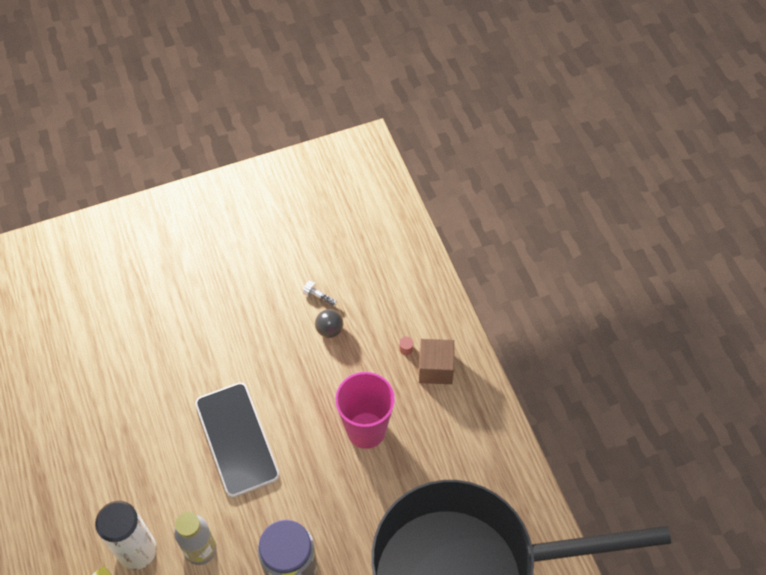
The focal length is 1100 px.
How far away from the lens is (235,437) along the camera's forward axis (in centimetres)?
153.5

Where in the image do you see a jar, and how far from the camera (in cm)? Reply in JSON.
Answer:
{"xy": [287, 549], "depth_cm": 136.6}

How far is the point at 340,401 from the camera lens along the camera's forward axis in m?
1.477

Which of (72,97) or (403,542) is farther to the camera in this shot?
(72,97)

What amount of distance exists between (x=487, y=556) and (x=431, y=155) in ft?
4.712

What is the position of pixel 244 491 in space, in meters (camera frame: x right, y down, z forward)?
(-0.190, 0.279, 1.497)

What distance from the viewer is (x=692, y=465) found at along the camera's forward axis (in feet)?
7.605

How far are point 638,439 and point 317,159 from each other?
3.332ft

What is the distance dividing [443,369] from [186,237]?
468mm

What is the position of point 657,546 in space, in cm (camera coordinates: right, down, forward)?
(55.9, 52.8, 223.2)

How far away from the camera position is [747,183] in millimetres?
2675

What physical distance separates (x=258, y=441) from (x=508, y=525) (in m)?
0.367

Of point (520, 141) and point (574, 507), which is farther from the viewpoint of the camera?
point (520, 141)

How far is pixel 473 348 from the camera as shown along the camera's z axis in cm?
161.2

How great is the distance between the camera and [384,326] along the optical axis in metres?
1.630

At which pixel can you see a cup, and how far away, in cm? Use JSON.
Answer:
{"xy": [365, 408], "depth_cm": 154.6}

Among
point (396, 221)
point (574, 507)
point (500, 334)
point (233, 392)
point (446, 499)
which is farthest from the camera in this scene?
point (500, 334)

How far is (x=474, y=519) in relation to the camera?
1.481 m

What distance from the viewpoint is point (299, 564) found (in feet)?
4.453
